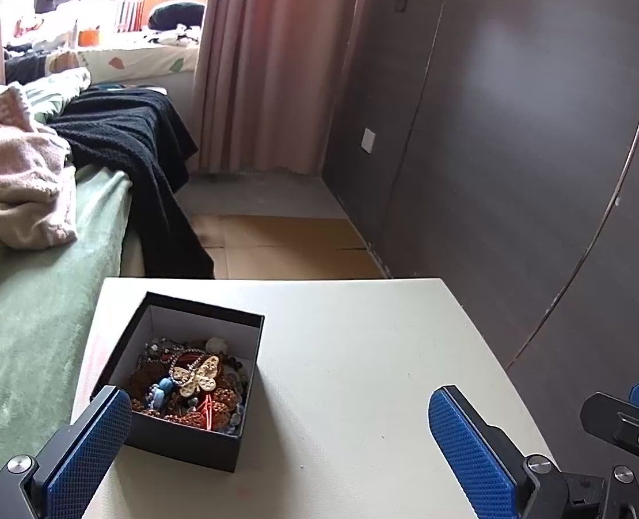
Can you measure the surface at column 73, row 443 to the surface at column 227, row 45? Answer: Approximately 1.550 metres.
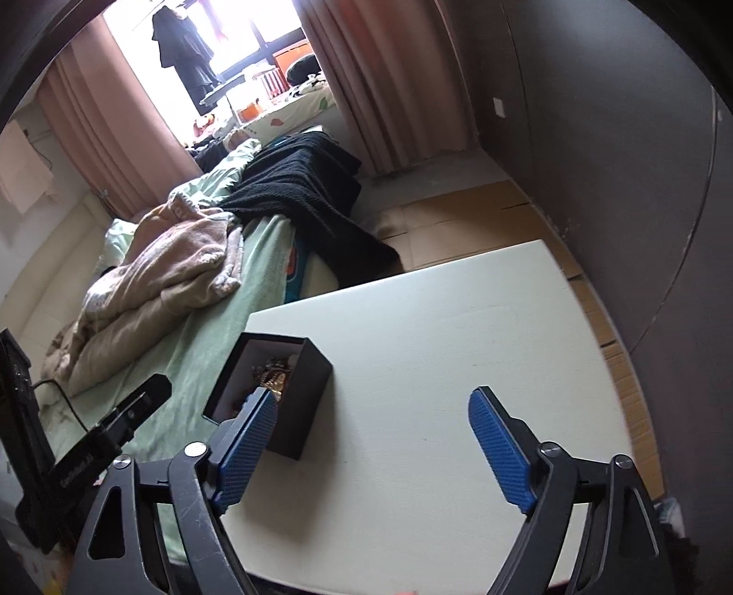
Can you measure the surface at column 208, row 108 to the surface at column 333, row 521? Answer: Approximately 2.411 metres.
